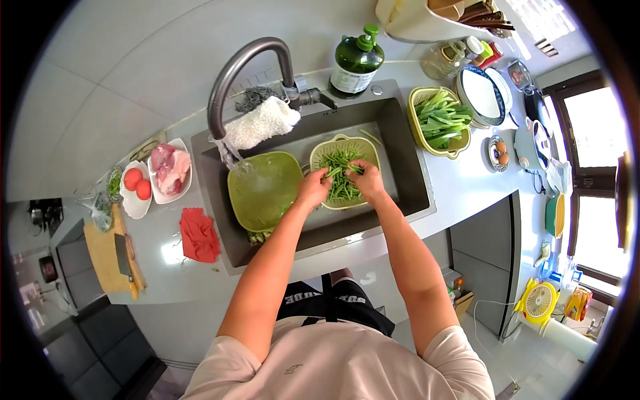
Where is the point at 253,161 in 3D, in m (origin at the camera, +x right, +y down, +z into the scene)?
(-0.215, -0.135, 0.644)

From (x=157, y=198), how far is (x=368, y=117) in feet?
2.615

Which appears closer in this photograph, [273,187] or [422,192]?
[422,192]

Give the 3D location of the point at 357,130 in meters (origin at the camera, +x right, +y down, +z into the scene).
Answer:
(0.147, -0.272, 0.742)

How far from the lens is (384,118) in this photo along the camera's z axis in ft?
2.245

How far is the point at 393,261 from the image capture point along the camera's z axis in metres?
0.419

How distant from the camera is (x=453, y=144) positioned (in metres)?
0.513

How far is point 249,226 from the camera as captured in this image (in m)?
0.640

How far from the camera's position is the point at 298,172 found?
0.681 m

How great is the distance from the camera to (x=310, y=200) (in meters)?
0.471

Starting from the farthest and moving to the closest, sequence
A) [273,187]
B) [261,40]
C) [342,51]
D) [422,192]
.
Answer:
[273,187]
[422,192]
[342,51]
[261,40]

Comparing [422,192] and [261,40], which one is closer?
[261,40]

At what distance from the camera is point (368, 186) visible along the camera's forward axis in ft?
1.616

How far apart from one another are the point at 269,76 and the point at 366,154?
438mm

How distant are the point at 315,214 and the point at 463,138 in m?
0.577

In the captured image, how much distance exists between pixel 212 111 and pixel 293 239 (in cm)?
29.6

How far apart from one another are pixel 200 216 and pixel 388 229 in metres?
0.510

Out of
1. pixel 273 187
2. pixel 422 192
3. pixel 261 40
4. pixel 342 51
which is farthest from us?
pixel 273 187

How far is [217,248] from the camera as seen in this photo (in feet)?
1.754

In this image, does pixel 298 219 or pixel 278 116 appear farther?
pixel 298 219

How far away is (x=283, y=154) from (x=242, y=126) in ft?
0.860

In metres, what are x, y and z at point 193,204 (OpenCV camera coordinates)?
(-0.370, 0.009, 0.527)

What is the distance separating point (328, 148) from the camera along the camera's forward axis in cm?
69.8
